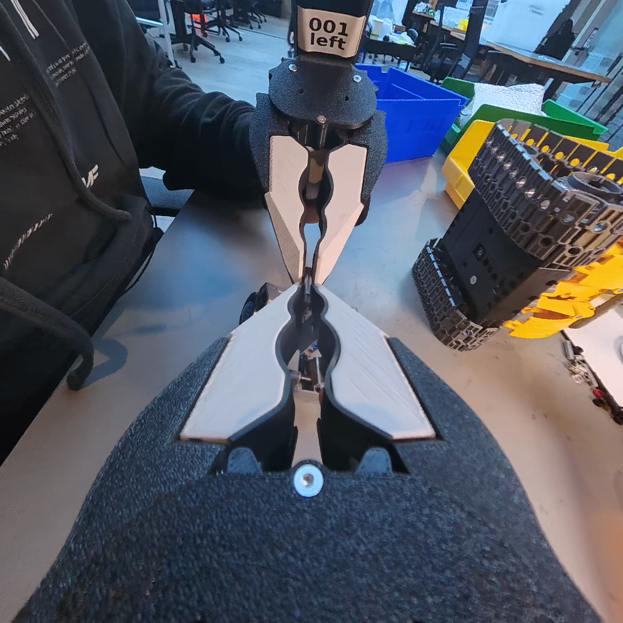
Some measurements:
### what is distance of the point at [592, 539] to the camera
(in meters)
In this image, the depth of the point at [592, 539] is roughly 0.169 metres.

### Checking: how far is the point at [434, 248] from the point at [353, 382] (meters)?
From the point at [434, 248] to the point at [353, 382] it is 0.277 metres.

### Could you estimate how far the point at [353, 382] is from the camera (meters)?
The scene depth at the point at [353, 382] is 0.078 metres.

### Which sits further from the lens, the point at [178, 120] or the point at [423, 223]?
Ranking the point at [423, 223] and the point at [178, 120] by depth, the farther comes out as the point at [423, 223].

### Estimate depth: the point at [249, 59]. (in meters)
From the lens, the point at [249, 59] is about 3.777 metres away.

